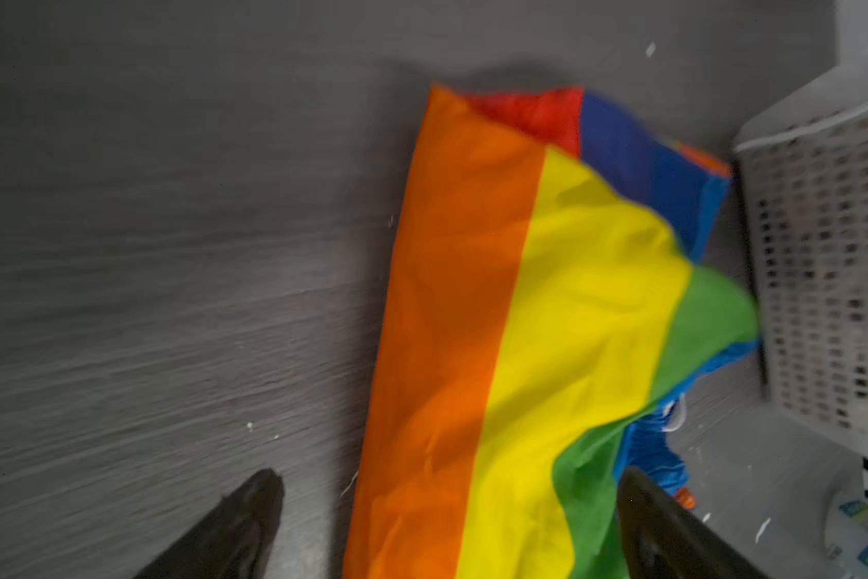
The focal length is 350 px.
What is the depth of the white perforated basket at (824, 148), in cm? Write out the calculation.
True size ≈ 28.8 cm
Opposite edges: (818, 78), (843, 444)
Apparent size = √((843 − 818)² + (444 − 78)²) = 367 px
Depth = focal length × true size ÷ apparent size = 350 × 28.8 ÷ 367 = 27.5 cm
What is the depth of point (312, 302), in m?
0.169
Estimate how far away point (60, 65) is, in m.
0.130
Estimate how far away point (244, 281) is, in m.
0.157
